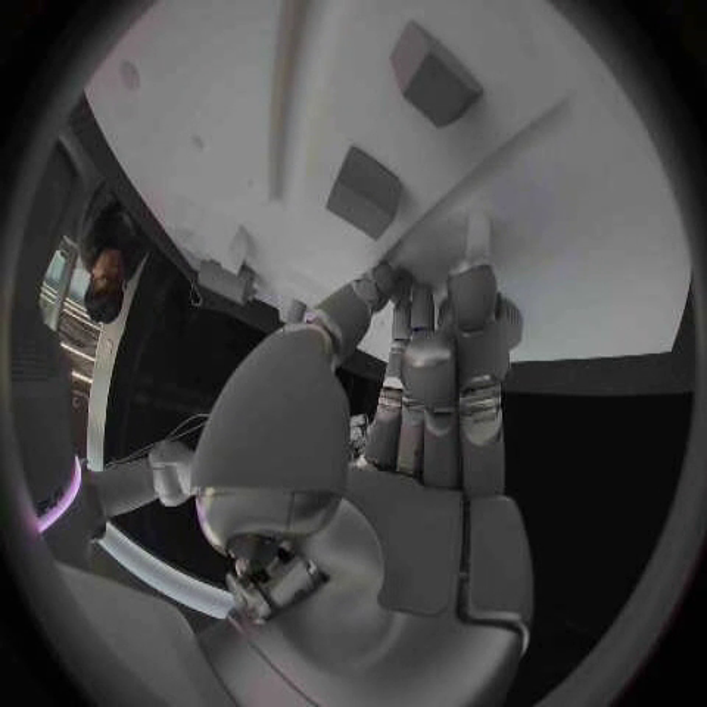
**What distance separates the spot at pixel (513, 342) from the camera, in centimeters?**
Its depth is about 11.1 centimetres.

**depth check: the spot at pixel (361, 224) vs the spot at pixel (201, 196), which is farther**
That would be the spot at pixel (201, 196).

**How much farther into the scene does the spot at pixel (208, 193) lie than the spot at pixel (317, 150), in centimeters?**
My estimate is 3.0 centimetres.

**What's the z-distance of the spot at pixel (206, 178) from the camera, in centimeters?**
Roughly 7.9 centimetres.

